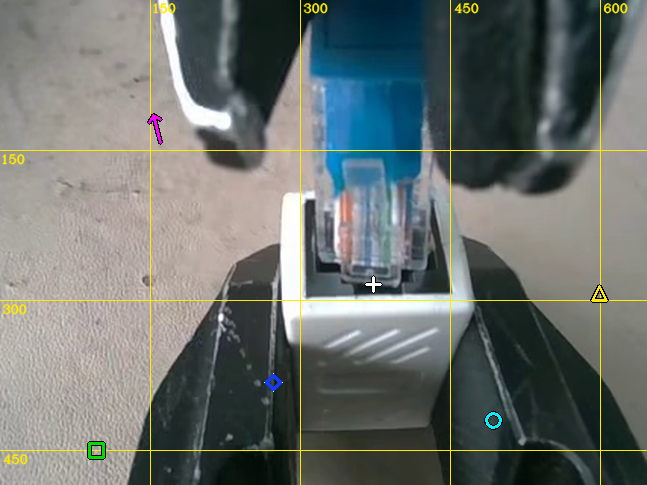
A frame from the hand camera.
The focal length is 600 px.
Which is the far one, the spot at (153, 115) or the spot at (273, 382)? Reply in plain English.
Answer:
Looking at the spot at (153, 115) and the spot at (273, 382), the one further back is the spot at (153, 115).
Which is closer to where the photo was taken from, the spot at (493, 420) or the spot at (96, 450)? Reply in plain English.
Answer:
Between the spot at (493, 420) and the spot at (96, 450), the one more in the foreground is the spot at (493, 420).
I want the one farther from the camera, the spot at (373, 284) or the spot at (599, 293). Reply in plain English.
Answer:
Between the spot at (599, 293) and the spot at (373, 284), the one that lies farther from the camera is the spot at (599, 293).
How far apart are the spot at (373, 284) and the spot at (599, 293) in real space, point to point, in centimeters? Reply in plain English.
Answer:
The spot at (373, 284) and the spot at (599, 293) are 5.8 cm apart.
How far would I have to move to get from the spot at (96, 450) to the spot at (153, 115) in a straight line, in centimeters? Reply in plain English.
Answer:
The direct distance between the spot at (96, 450) and the spot at (153, 115) works out to 7.0 cm.
